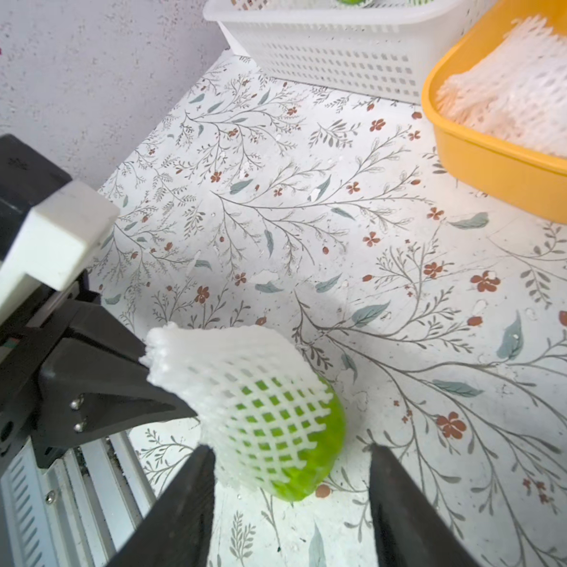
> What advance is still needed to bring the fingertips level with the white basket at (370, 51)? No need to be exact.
about 11 inches
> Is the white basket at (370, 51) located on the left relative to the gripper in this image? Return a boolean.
false
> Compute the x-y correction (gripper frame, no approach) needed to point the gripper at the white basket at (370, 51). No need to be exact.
3 inches to the right / 5 inches up
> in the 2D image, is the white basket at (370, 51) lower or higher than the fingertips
higher
